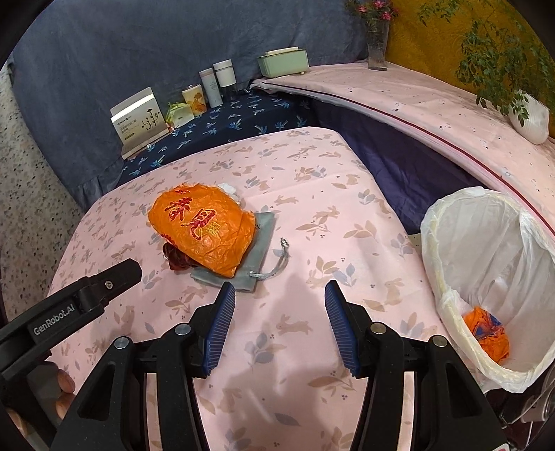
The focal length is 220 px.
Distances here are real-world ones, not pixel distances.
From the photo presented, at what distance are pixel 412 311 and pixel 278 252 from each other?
0.14 meters

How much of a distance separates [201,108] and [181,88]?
0.477 ft

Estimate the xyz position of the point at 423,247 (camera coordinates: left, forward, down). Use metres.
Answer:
(-0.139, 0.174, 0.019)

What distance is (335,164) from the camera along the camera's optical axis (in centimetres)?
29.9

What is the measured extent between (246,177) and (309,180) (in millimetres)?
101

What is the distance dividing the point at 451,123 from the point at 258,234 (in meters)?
0.41

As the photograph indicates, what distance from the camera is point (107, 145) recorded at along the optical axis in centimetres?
68.1

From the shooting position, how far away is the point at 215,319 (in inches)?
3.36

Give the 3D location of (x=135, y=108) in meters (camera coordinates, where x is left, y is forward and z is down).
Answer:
(0.591, 0.672, -0.495)

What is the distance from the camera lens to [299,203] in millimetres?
265

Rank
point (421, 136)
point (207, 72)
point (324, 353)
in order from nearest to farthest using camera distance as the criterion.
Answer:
point (324, 353)
point (421, 136)
point (207, 72)

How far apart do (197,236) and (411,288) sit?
20.5 centimetres

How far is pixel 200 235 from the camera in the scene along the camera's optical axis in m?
0.20

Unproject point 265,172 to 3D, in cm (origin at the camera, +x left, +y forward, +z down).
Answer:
(1.9, 32.6, -8.0)

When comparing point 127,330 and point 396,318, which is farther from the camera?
point 127,330

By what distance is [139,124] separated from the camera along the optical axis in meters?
0.71

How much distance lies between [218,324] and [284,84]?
2.595ft

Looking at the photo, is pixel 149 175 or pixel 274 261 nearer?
pixel 274 261

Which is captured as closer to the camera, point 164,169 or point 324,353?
point 324,353

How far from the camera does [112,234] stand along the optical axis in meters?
0.31

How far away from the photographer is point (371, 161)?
66.9 cm

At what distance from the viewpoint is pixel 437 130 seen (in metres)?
0.28

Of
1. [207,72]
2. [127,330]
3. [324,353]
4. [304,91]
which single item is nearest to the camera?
[324,353]
